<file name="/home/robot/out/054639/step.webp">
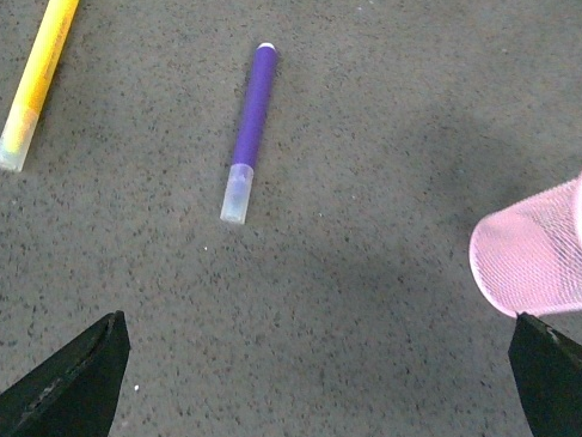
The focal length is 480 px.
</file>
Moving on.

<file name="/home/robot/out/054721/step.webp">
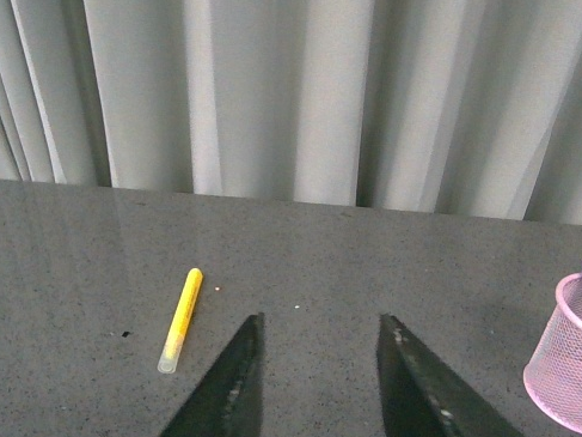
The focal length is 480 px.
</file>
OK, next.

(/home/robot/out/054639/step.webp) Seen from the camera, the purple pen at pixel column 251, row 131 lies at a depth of 12.2 inches.
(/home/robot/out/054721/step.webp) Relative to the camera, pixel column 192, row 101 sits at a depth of 24.3 inches.
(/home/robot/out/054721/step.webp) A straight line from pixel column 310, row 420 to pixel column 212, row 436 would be 13.0 inches long.
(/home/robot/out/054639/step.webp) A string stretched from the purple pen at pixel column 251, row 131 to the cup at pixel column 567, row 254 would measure 7.8 inches.
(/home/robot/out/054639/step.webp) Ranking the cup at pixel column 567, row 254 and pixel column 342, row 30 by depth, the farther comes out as pixel column 342, row 30.
